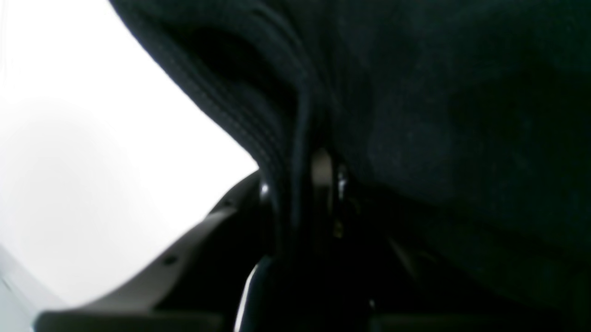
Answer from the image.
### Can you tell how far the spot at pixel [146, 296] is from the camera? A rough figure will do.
Maybe 5 centimeters.

